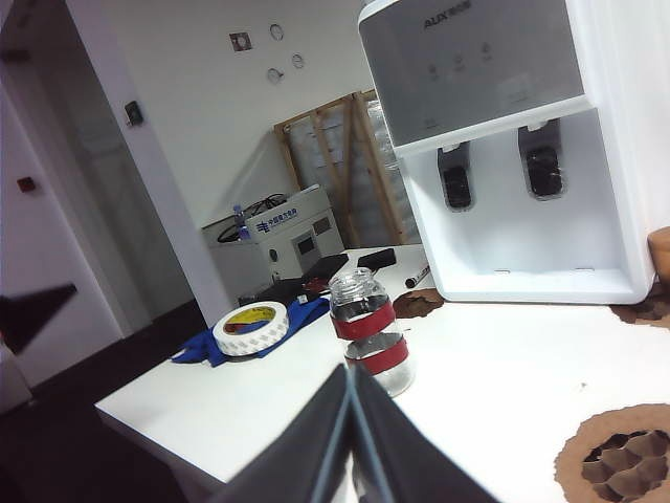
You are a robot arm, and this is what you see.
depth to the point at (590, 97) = 43.4 centimeters
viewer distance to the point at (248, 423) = 53.6 centimeters
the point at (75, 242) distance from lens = 359.1 centimeters
